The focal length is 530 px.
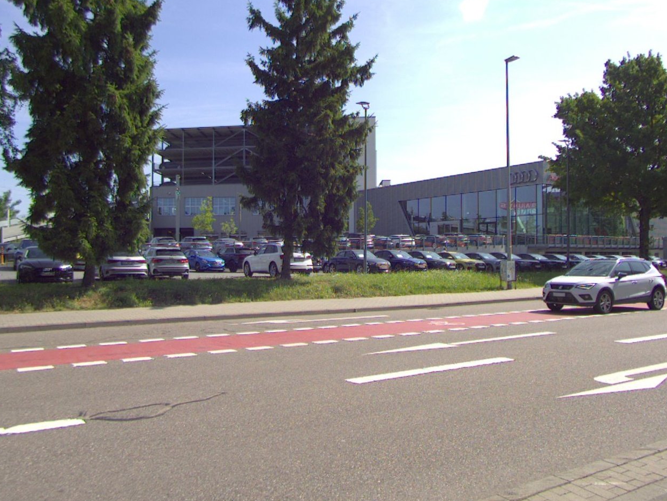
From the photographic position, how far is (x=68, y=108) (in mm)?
13962

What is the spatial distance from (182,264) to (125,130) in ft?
27.5

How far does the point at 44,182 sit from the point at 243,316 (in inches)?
278

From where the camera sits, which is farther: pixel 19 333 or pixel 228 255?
pixel 228 255

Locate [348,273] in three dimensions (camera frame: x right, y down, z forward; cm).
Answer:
(57, 91, 2197)

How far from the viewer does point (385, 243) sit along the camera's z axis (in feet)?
165

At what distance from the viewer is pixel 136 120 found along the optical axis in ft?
49.6

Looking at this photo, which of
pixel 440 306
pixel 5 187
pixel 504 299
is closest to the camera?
pixel 440 306

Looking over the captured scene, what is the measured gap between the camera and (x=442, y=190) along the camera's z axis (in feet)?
241

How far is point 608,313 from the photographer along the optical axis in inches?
563

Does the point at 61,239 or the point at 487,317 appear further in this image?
the point at 61,239

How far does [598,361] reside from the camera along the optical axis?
7.58m

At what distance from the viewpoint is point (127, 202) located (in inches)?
633

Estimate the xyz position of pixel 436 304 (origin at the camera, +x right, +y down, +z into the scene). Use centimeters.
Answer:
(334, 170, 1770)

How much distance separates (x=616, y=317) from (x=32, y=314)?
14033mm

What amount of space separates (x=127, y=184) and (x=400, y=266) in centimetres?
1423

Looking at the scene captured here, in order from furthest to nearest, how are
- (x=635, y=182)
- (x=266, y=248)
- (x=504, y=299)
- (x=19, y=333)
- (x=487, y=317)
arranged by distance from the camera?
(x=635, y=182), (x=266, y=248), (x=504, y=299), (x=487, y=317), (x=19, y=333)

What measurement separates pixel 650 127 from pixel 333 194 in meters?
21.9

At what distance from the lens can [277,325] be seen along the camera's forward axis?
11.6m

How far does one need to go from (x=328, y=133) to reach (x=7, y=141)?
1051 centimetres

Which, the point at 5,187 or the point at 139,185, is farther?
the point at 5,187

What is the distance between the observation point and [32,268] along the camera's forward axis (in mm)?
17556

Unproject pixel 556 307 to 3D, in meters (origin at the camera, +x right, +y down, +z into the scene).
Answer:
(6.46, 1.60, 16.08)
